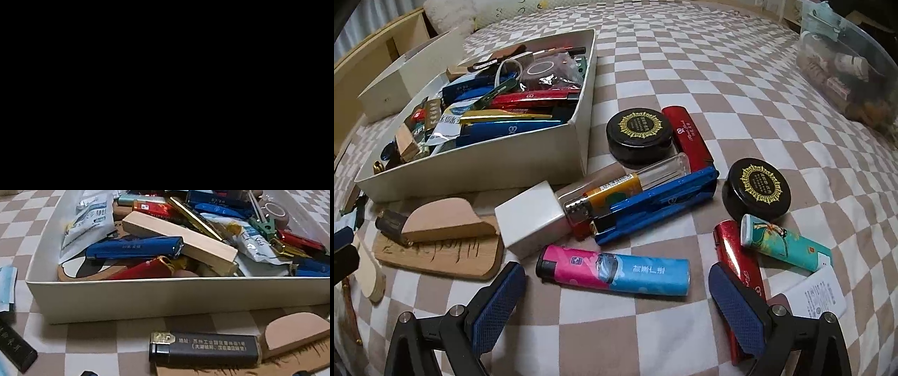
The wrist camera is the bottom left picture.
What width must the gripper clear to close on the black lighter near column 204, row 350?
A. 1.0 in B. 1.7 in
A
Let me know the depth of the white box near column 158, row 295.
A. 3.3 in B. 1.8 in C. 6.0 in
C
